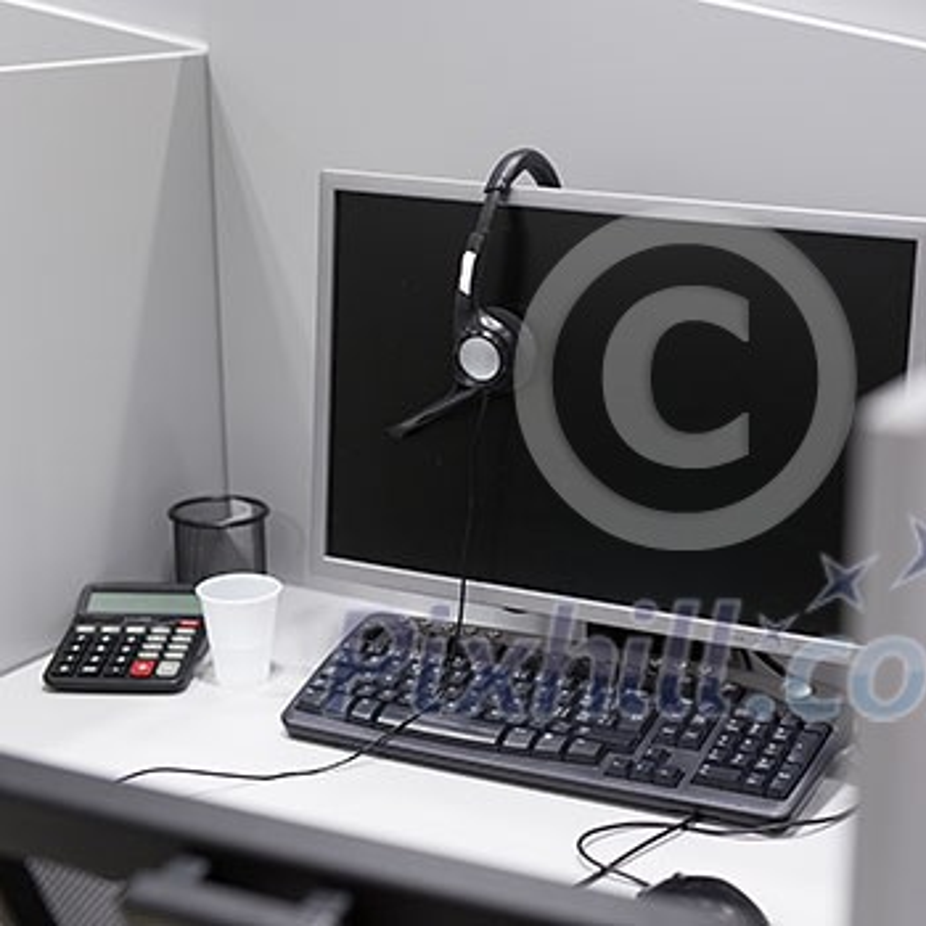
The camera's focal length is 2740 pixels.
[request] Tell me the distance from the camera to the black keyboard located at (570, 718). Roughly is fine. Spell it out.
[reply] Two hundred thirteen centimetres
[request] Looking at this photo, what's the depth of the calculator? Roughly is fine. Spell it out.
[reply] Two hundred twenty-seven centimetres
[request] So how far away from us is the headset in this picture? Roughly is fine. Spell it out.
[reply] Two hundred fourteen centimetres
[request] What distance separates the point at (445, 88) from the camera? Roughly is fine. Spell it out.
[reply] Two hundred twenty-seven centimetres
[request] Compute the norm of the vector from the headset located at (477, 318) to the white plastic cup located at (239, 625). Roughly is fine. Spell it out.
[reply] Thirty-three centimetres
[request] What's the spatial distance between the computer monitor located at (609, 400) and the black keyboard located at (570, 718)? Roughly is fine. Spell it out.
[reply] Twenty-five centimetres
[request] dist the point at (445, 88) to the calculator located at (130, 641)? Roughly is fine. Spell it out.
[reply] Fifty-three centimetres
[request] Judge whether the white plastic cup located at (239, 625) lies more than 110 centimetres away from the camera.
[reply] Yes
